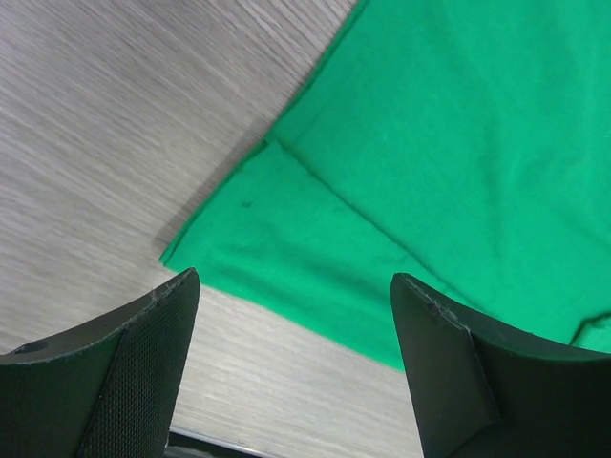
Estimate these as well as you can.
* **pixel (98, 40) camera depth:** 175 mm.
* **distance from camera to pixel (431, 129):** 233 mm.
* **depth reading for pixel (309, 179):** 228 mm.
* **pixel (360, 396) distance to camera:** 325 mm.
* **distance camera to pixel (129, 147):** 197 mm.
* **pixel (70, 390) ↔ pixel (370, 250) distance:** 215 mm.
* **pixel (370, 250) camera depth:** 261 mm.
